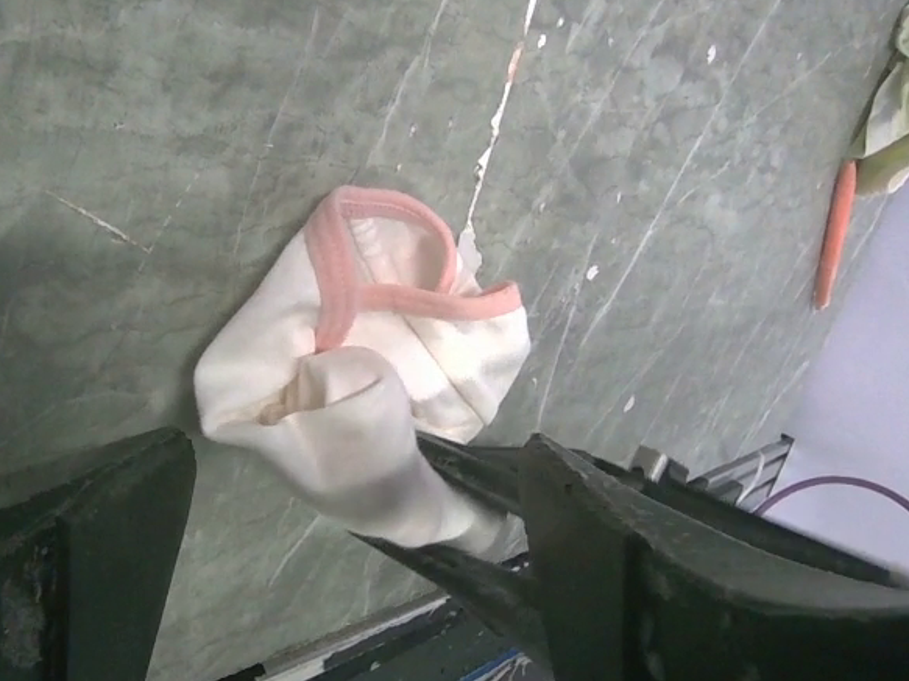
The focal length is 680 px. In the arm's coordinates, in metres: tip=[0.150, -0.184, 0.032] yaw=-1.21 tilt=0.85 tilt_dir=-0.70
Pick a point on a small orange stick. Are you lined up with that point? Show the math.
Small orange stick: pixel (844, 187)
Where the gripper would land if it went straight down: (339, 436)
Error right in the picture ≈ 0.448 m
Error up in the picture ≈ -0.023 m (as if seen from straight overhead; perspective puts the point's pixel above the landing spot)
Picture right, in the arm's axes = (cos(yaw), sin(yaw)) = (cos(-1.21), sin(-1.21)) = (0.353, -0.936)
Picture up, in the arm's axes = (-sin(yaw), cos(yaw)) = (0.936, 0.353)
Move = error right * picture right + error up * picture up = 0.448 * (0.353, -0.936) + (-0.023) * (0.936, 0.353) = (0.137, -0.427) m
Goal = tip + move = (0.150, -0.184) + (0.137, -0.427) = (0.287, -0.611) m
Length of the move = sqrt(0.137^2 + (-0.427)^2) = 0.448 m
Lined up (within 0.02 m)? 0.448 >= 0.02, so no
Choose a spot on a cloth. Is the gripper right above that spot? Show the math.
Cloth: pixel (367, 352)
Where the gripper would land if it went straight down: (339, 436)
Error right in the picture ≈ 0.014 m
Error up in the picture ≈ 0.014 m
Picture right, in the arm's axes = (cos(yaw), sin(yaw)) = (cos(-1.21), sin(-1.21)) = (0.353, -0.936)
Picture up, in the arm's axes = (-sin(yaw), cos(yaw)) = (0.936, 0.353)
Move = error right * picture right + error up * picture up = 0.014 * (0.353, -0.936) + 0.014 * (0.936, 0.353) = (0.018, -0.008) m
Goal = tip + move = (0.150, -0.184) + (0.018, -0.008) = (0.168, -0.192) m
Length of the move = sqrt(0.018^2 + (-0.008)^2) = 0.01970 m
Lined up (within 0.02 m)? 0.01970 < 0.02, so yes
